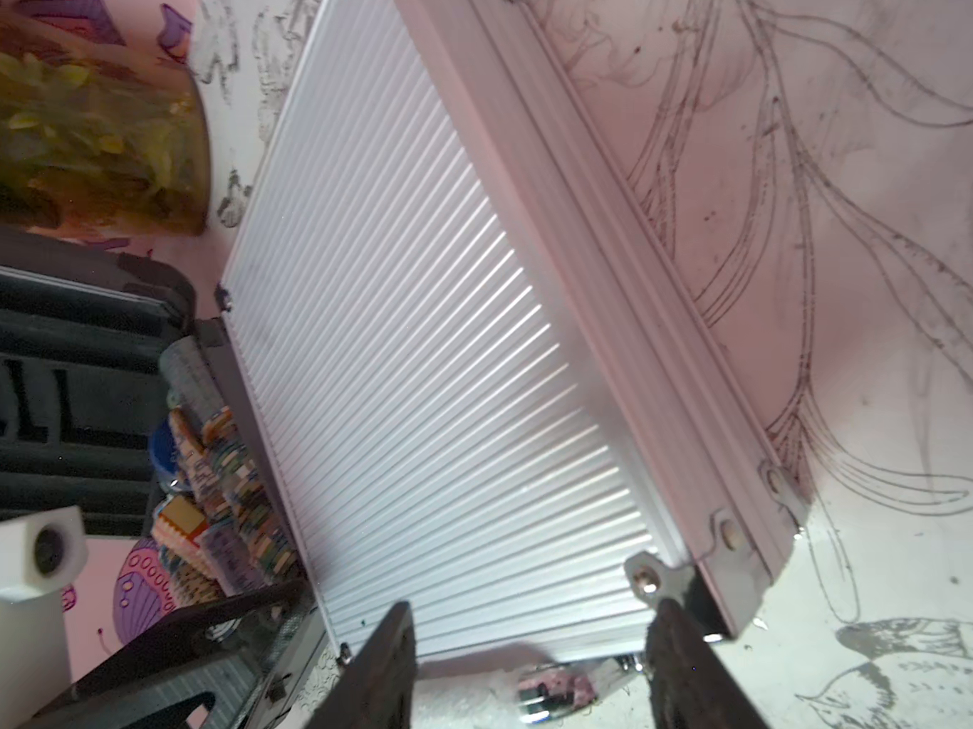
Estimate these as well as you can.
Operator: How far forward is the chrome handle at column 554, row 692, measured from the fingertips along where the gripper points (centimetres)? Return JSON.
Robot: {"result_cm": 1.3}
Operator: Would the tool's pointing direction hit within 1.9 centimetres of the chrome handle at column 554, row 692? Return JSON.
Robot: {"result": false}
